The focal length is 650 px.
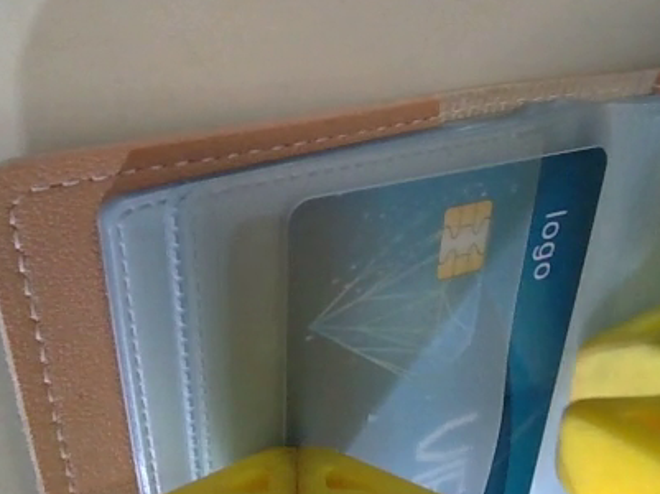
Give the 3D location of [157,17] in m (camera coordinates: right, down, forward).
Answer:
(-0.019, -0.025, 0.069)

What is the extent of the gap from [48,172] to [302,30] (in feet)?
0.112

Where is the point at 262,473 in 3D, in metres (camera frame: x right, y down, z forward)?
(-0.009, 0.029, 0.082)

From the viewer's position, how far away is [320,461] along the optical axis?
8.5 cm

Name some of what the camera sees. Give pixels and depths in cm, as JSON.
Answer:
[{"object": "dark blue credit card", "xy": [417, 290], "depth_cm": 9.9}, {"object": "tan leather-like bifold card holder", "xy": [23, 290], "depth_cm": 7.1}]

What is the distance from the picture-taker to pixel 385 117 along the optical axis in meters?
0.087

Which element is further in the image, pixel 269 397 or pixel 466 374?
pixel 466 374

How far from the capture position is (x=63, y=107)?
2.68 inches

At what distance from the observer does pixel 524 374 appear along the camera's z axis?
0.389 ft

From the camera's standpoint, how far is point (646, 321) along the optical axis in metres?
0.117

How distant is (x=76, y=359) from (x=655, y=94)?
0.334ft

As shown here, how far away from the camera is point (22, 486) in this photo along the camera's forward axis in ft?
0.276

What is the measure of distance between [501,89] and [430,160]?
0.017 metres

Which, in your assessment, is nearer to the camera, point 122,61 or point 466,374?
point 122,61

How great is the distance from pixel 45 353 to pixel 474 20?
71mm

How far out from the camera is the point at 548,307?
115 mm

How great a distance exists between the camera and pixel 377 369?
0.329ft

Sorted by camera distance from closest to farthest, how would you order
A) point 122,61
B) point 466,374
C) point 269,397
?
point 122,61 < point 269,397 < point 466,374
